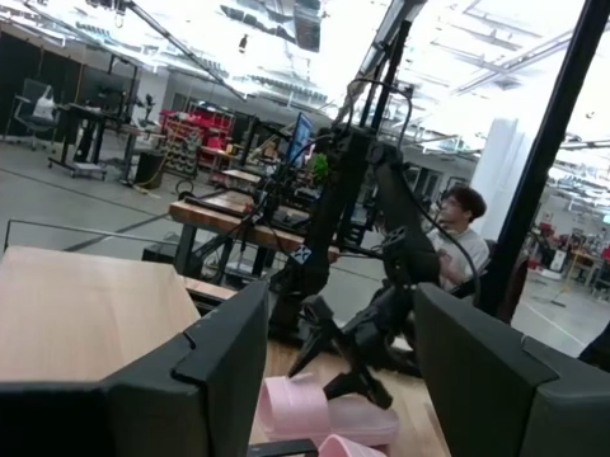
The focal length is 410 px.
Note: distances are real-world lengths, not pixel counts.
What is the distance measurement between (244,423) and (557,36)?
15.767 feet

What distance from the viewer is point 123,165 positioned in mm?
5386

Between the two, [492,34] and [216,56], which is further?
[216,56]

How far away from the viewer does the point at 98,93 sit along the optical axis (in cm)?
491.7

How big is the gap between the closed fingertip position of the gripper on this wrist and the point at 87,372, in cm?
28.5

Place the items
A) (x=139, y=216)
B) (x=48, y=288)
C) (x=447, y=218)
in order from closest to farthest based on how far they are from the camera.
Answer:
(x=48, y=288) → (x=447, y=218) → (x=139, y=216)

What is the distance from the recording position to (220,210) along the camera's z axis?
6.700 feet

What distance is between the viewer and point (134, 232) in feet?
12.84

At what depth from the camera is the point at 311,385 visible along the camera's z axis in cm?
54.6

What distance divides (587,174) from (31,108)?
20.150ft

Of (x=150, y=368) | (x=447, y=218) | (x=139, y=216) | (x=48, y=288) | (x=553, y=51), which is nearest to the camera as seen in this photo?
(x=150, y=368)

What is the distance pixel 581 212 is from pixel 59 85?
6.14m

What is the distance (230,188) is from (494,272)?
2.11 meters

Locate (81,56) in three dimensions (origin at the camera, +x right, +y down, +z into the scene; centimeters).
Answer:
(-264.9, -204.6, 489.7)

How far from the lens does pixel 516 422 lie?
0.196ft

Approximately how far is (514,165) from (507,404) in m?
4.54

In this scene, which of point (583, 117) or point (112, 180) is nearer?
point (583, 117)

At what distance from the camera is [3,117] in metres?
4.40

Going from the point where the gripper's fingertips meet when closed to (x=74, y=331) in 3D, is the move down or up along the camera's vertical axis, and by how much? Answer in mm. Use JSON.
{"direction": "down", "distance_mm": 71}

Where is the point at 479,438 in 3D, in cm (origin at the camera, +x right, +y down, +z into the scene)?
(3.1, 3.7, 7.1)

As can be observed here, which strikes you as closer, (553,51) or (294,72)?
(553,51)

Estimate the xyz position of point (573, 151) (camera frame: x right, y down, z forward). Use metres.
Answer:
(2.881, -0.824, 4.342)

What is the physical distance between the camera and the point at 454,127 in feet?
15.73

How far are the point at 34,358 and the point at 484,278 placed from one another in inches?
28.11

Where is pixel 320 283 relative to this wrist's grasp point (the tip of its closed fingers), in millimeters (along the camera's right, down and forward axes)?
(19, 87, 686)

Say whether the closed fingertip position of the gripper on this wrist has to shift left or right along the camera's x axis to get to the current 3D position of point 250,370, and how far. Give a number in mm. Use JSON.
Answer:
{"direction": "left", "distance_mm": 23}

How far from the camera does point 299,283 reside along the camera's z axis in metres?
0.79
